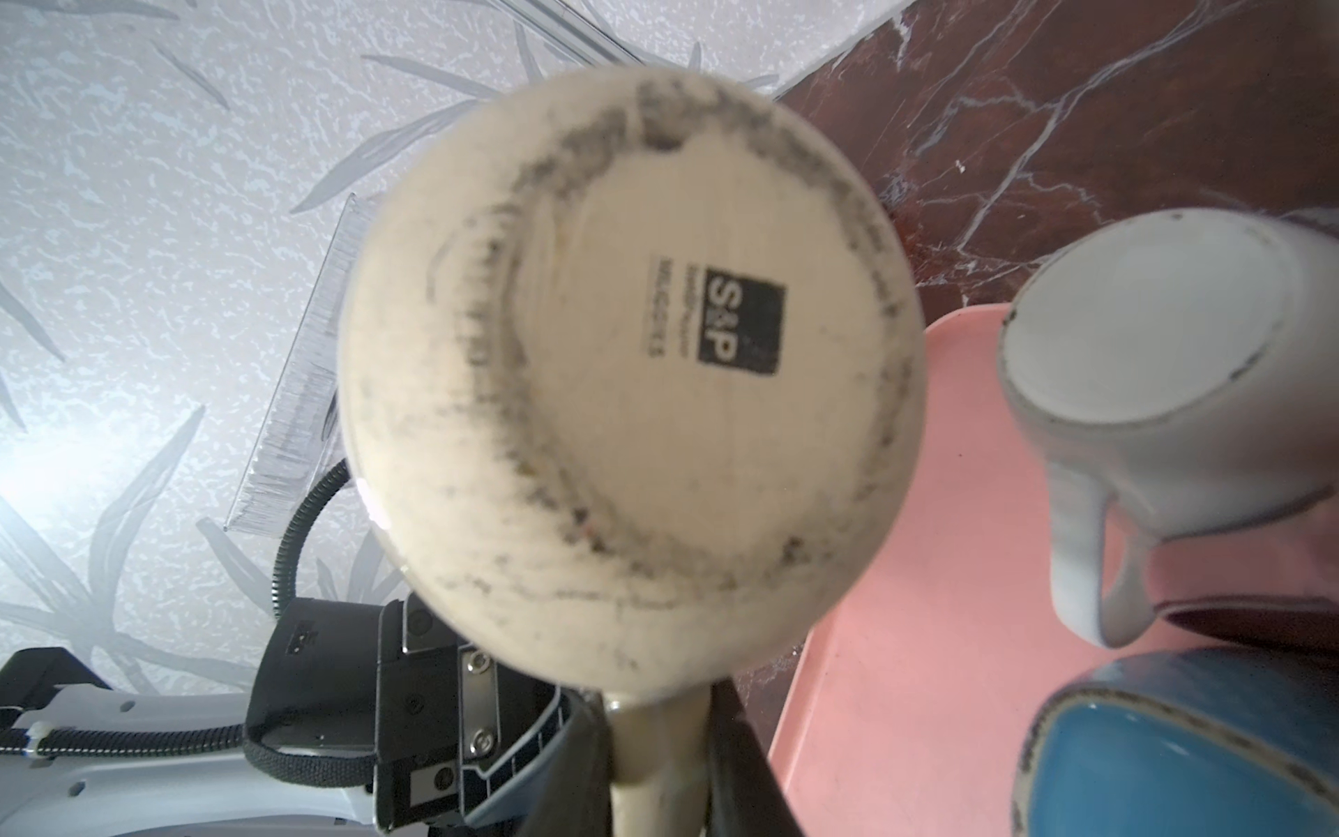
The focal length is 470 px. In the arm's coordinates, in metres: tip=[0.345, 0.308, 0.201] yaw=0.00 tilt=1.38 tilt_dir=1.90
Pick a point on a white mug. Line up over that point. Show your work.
White mug: pixel (1169, 338)
Going straight down, the gripper lands at: (1091, 762)
Offset right in the picture: about 0.093 m
Offset up in the picture: about 0.057 m
Picture right, in the arm's axes = (cos(yaw), sin(yaw)) = (cos(0.00), sin(0.00)) = (1.000, 0.000)
Picture up, in the arm's axes = (-sin(yaw), cos(yaw)) = (0.000, 1.000)
Move = offset right * picture right + offset up * picture up = 0.093 * (1.000, 0.000) + 0.057 * (0.000, 1.000) = (0.093, 0.057) m
New position = tip + move = (0.345, 0.308) + (0.093, 0.057) = (0.438, 0.365) m
Length of the move = sqrt(0.093^2 + 0.057^2) = 0.109 m
Lined up already (within 0.02 m)? 0.109 >= 0.02, so no
